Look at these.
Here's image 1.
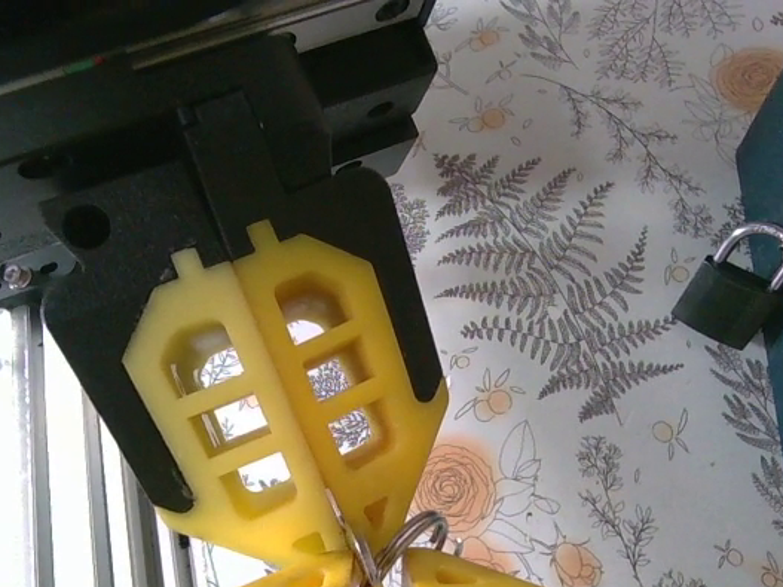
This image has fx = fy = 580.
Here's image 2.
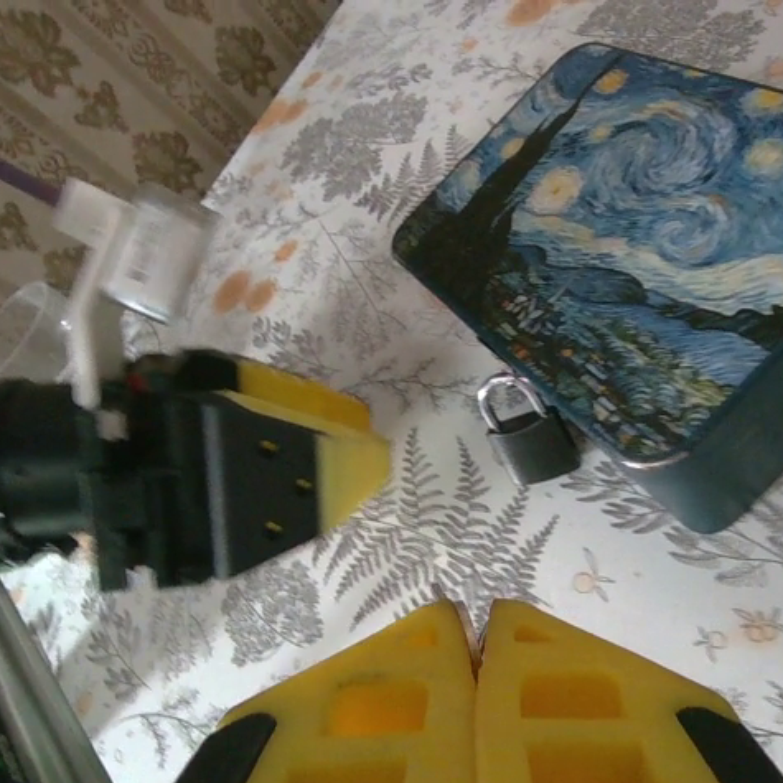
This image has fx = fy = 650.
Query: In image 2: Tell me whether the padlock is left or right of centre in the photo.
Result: Right.
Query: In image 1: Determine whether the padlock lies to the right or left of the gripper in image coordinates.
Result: Right.
